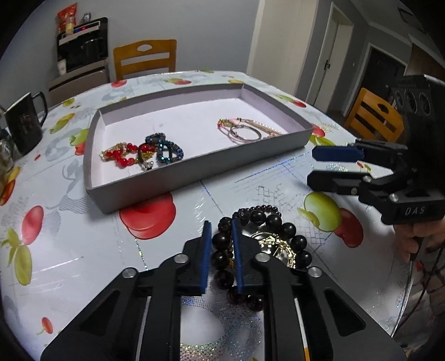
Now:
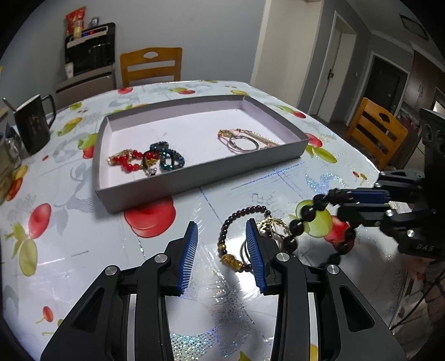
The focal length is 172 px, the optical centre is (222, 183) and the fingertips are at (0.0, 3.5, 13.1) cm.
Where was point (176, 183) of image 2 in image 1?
[175, 178]
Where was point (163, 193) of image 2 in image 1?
[161, 189]
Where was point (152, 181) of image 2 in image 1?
[149, 176]
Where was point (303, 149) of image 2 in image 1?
[307, 139]
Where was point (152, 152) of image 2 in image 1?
[148, 145]
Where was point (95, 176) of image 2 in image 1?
[88, 173]
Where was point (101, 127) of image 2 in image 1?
[94, 120]
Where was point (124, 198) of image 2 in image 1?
[119, 196]
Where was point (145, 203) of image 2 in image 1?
[142, 200]
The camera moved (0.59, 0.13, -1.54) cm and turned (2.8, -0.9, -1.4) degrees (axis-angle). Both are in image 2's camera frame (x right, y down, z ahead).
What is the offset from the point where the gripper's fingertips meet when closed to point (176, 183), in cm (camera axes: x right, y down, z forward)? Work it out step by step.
Match in image 1: (175, 178)
Lens distortion: small
With the camera's turn undone = (175, 178) rotated by (-2.8, 0.9, 1.4) degrees = (178, 185)
Disparity in x = 178 - 176 = 2 px, too small to triangulate
Depth: about 16.7 cm
Right of the camera = (x - centre x) * depth / focal length = (176 - 222) * 16.7 / 172 = -4.5 cm
Down from the camera = (y - centre y) * depth / focal length = (183 - 183) * 16.7 / 172 = 0.0 cm
Offset = (right, down, depth) - fingertips = (-4.5, 0.0, 16.7) - (0.0, 3.5, 13.1) = (-4.5, -3.5, 3.6) cm
Between the fingers? no
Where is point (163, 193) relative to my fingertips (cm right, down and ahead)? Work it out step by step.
Match in image 1: (161, 189)
Lens distortion: small
With the camera's turn undone = (161, 189) rotated by (-2.8, 0.9, 1.4) degrees = (164, 196)
Disparity in y = 196 - 193 = 3 px, too small to triangulate
Depth: about 16.7 cm
Right of the camera: about -6.1 cm
Down from the camera: about 1.0 cm
Offset = (right, down, depth) - fingertips = (-6.1, 1.0, 16.7) - (0.0, 3.5, 13.1) = (-6.1, -2.5, 3.6) cm
Between the fingers? no
